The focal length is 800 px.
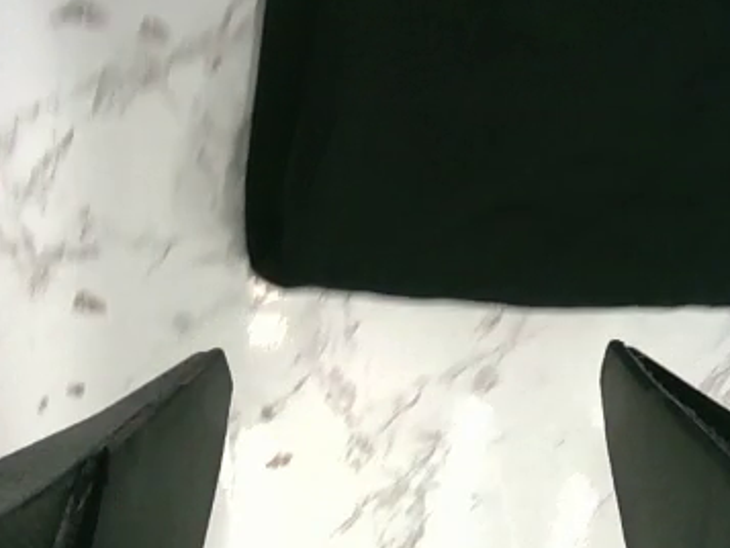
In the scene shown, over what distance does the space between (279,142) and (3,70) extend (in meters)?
0.080

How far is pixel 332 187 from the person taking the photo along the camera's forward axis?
0.878 feet

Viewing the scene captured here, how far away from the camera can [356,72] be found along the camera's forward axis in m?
0.251

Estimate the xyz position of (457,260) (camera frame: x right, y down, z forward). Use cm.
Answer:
(3.4, -0.5, 29.8)

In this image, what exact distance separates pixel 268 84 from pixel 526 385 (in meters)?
0.184

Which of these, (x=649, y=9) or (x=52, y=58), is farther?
(x=649, y=9)

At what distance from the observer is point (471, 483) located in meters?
0.374

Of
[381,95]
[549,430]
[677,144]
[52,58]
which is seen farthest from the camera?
[549,430]

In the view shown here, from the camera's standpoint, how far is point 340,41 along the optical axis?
0.803 feet

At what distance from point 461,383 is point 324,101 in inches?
5.67

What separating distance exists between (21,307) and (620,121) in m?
0.217

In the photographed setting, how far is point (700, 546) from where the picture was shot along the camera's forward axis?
0.094 metres

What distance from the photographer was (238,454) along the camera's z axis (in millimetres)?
316

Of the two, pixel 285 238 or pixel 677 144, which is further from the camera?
pixel 677 144

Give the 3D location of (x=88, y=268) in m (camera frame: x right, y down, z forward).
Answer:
(-0.087, -0.002, 0.260)

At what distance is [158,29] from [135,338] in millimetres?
104

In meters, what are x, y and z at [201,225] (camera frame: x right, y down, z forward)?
(-0.053, -0.016, 0.266)

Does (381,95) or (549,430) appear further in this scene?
(549,430)

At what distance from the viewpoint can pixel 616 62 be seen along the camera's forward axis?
0.282m

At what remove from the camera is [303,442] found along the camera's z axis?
0.325 metres

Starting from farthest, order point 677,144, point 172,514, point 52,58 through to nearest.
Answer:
1. point 677,144
2. point 52,58
3. point 172,514

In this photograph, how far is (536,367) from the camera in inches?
13.91

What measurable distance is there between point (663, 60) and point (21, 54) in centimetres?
21.5
